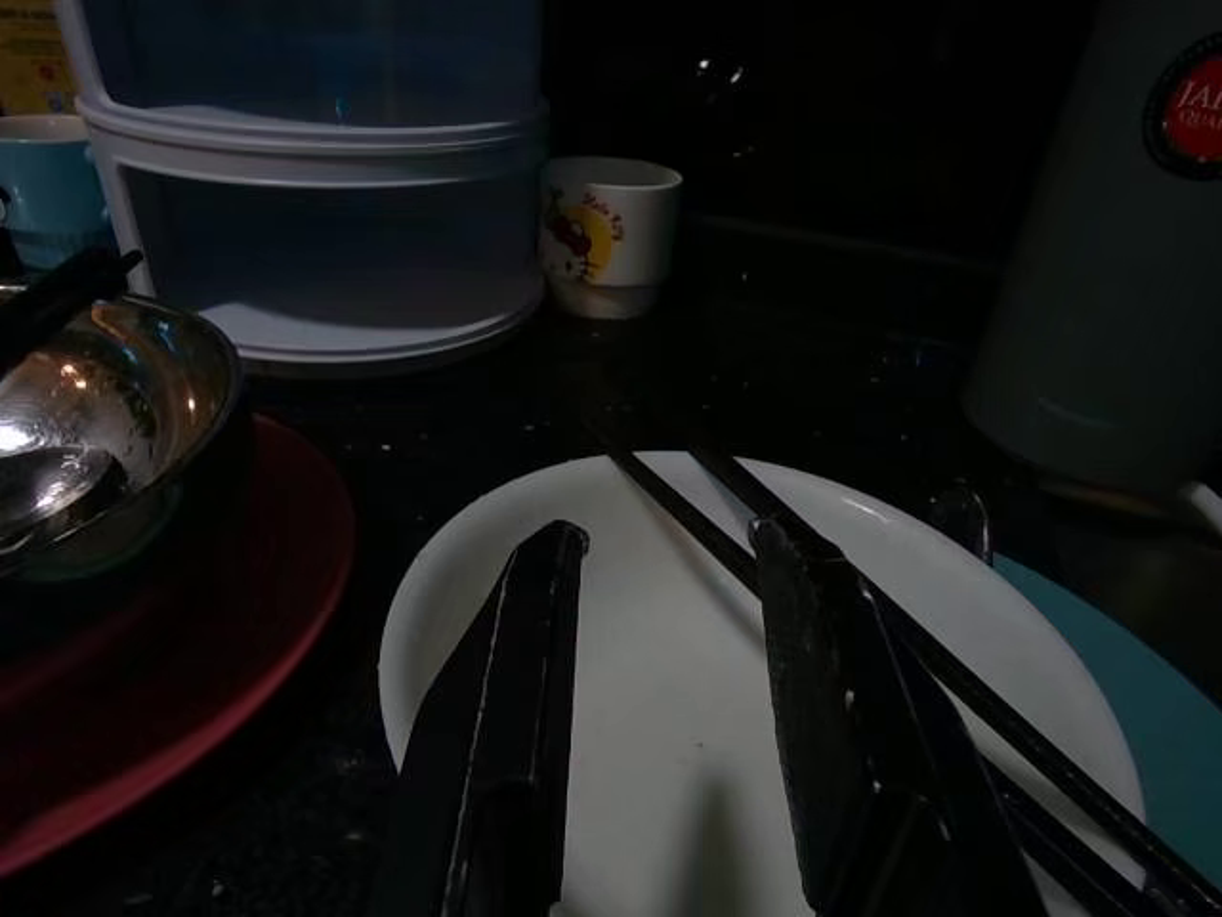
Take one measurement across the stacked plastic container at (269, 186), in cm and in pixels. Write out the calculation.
Actual size ≈ 20.1 cm
Endpoints: (104, 186), (537, 186)
Size in pixels = 537 - 104 = 433 px
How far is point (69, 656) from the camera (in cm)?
17.8
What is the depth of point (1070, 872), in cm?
12.8
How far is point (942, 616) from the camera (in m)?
0.197
